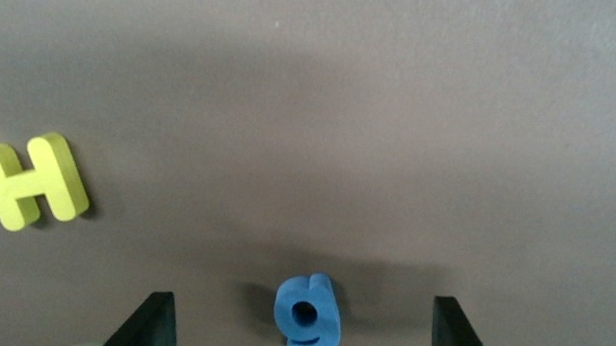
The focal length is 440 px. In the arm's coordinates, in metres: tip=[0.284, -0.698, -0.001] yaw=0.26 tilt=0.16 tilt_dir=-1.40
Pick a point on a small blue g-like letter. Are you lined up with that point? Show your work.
Small blue g-like letter: pixel (306, 317)
Going straight down, the gripper lands at: (304, 317)
Gap right in the image ≈ 0.000 m
Gap up in the image ≈ -0.003 m
Image right, in the arm's axes = (cos(yaw), sin(yaw)) = (cos(0.26), sin(0.26)) = (0.966, 0.257)
Image up, in the arm's axes = (-sin(yaw), cos(yaw)) = (-0.257, 0.966)
Move = gap right × image right + gap up × image up = 0.000 × (0.966, 0.257) + (-0.003) × (-0.257, 0.966) = (0.001, -0.003) m
New position = tip + move = (0.284, -0.698) + (0.001, -0.003) = (0.285, -0.701) m
Distance to move = √(0.001² + (-0.003)²) = 0.003 m
Lined up (within 0.02 m)? 0.003 < 0.02, so yes
